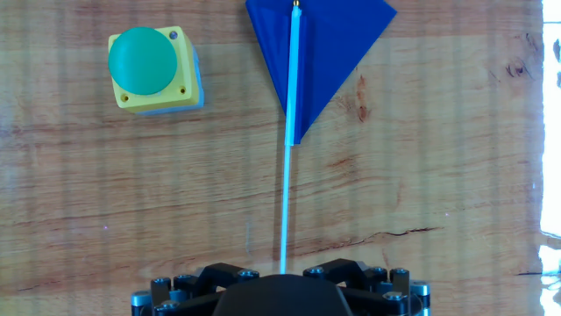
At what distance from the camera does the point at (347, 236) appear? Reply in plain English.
The depth of the point at (347, 236) is 44.7 centimeters.

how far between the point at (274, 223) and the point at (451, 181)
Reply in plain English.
In the real scene, the point at (274, 223) and the point at (451, 181) are separated by 20.5 centimeters, point to point.

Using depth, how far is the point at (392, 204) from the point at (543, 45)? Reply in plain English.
In the real scene, the point at (392, 204) and the point at (543, 45) are separated by 24.8 centimeters, point to point.

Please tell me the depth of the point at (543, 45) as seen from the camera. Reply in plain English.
The distance from the camera to the point at (543, 45) is 44.7 centimeters.

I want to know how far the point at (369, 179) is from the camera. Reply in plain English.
Relative to the camera, the point at (369, 179) sits at a depth of 44.6 centimeters.

